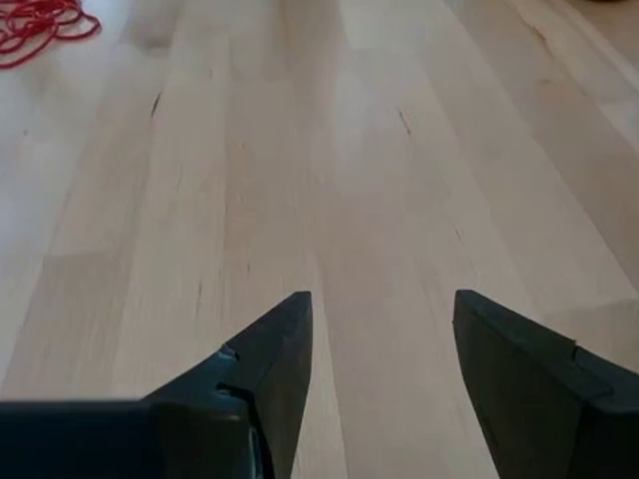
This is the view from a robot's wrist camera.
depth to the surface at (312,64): 13 inches
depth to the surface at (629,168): 9 inches
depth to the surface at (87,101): 13 inches
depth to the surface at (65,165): 11 inches
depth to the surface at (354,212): 9 inches
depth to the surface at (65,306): 8 inches
